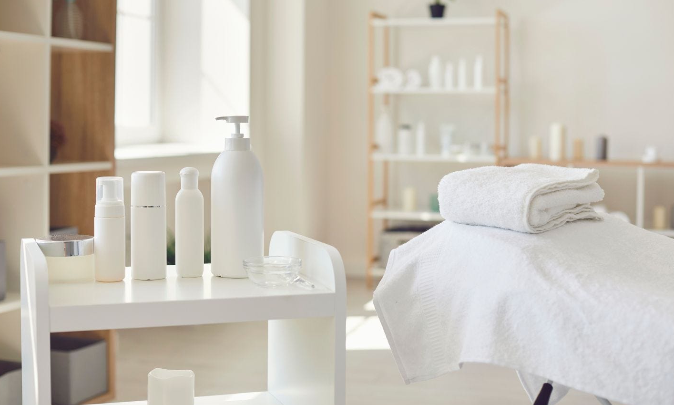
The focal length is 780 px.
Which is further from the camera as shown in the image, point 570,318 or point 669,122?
point 669,122

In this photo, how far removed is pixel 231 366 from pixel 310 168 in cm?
177

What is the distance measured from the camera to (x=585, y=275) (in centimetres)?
132

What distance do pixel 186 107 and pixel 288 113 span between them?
596mm

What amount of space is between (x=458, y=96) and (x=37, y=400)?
367cm

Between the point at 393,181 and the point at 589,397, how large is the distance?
2.28 meters

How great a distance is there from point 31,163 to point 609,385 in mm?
1698

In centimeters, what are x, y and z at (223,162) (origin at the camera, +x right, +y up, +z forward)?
(-20, 7, 140)

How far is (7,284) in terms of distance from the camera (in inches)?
89.3

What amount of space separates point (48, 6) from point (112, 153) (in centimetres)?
49

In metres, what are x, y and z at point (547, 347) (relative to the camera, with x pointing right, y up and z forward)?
(0.34, -0.23, 1.27)

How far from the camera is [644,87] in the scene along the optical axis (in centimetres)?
426

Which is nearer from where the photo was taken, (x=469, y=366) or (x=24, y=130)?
(x=24, y=130)

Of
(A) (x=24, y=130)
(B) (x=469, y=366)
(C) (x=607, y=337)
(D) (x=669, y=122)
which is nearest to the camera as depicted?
(C) (x=607, y=337)

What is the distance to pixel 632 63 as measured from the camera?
4274 mm

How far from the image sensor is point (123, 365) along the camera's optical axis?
292 centimetres

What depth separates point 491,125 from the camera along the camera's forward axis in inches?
177

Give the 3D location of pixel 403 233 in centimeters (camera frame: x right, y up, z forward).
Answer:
(38, -17, 445)

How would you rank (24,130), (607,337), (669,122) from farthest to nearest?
1. (669,122)
2. (24,130)
3. (607,337)

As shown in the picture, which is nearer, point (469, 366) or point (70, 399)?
point (70, 399)

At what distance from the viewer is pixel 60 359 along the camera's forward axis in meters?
2.36

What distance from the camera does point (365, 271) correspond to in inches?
186

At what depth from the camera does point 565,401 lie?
256 centimetres
